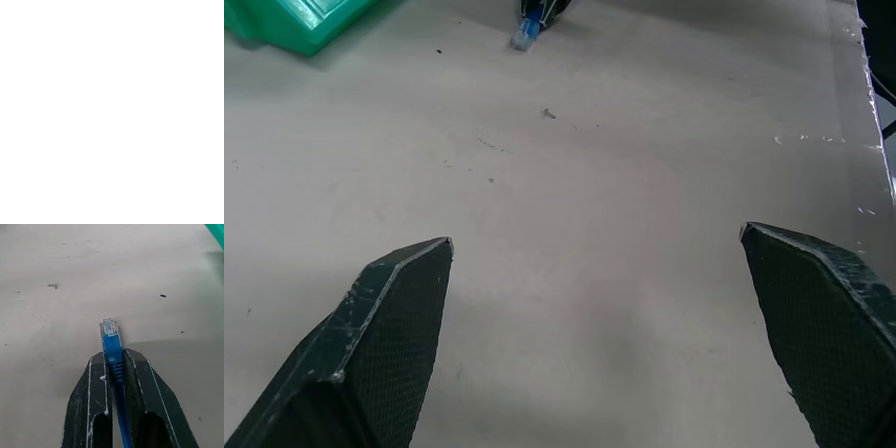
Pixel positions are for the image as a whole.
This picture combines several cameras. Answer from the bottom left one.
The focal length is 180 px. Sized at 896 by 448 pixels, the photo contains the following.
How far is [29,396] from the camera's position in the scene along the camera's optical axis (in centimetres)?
9.5

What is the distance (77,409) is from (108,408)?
1.0cm

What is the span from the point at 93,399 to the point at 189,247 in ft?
0.512

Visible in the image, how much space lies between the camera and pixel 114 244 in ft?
0.549

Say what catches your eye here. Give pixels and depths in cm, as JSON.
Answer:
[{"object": "plug", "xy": [110, 332], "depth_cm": 10.3}]

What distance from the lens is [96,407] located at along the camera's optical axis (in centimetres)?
6.1

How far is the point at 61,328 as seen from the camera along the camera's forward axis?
11.9 centimetres

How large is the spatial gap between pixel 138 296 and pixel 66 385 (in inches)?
3.05

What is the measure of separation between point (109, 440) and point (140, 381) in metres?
0.023

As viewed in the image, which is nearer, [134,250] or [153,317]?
[153,317]

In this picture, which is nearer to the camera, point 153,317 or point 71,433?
point 71,433

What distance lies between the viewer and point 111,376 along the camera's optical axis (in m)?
0.092

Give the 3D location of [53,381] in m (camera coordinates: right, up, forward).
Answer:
(-0.032, -0.025, 0.100)

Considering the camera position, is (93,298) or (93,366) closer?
(93,366)

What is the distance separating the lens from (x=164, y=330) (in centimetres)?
11.7

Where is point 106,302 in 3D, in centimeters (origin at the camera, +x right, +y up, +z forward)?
(-0.4, 2.4, 13.0)

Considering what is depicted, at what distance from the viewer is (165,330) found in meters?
0.117

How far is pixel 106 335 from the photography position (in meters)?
0.100
